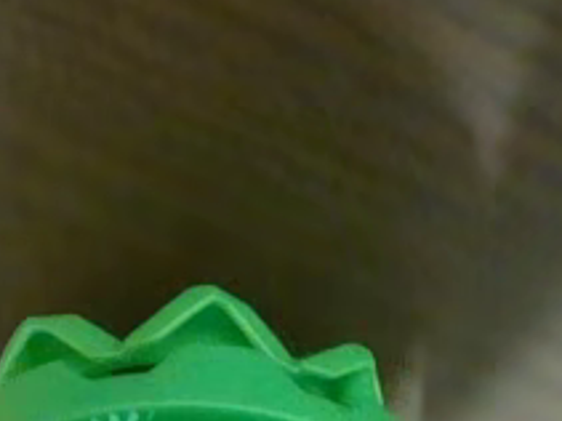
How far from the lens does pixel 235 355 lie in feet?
0.238

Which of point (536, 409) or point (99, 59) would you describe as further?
point (536, 409)

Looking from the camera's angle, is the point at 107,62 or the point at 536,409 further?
the point at 536,409

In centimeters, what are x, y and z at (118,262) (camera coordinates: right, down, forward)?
(-1.7, 0.5, 8.8)

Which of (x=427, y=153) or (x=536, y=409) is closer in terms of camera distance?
(x=427, y=153)

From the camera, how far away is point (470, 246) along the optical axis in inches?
3.62

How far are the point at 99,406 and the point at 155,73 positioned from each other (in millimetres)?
30

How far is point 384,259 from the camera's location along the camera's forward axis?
92 millimetres

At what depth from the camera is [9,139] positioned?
0.259 feet

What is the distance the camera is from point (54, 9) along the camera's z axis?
0.239 ft

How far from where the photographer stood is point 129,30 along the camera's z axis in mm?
75

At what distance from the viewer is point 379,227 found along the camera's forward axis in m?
0.089

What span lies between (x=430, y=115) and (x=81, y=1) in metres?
0.033

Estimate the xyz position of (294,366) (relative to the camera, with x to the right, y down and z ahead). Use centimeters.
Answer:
(0.1, 1.4, 7.7)

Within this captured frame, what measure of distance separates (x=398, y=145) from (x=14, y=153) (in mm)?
36

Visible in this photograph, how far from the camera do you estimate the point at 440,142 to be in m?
0.085

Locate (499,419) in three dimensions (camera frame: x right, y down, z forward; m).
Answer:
(0.026, 0.025, 0.107)

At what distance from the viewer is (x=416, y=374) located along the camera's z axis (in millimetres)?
101

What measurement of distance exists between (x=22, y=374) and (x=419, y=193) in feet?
0.137
